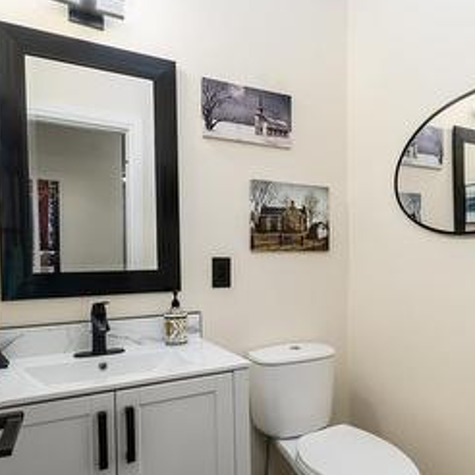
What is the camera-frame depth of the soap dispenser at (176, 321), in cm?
162.1
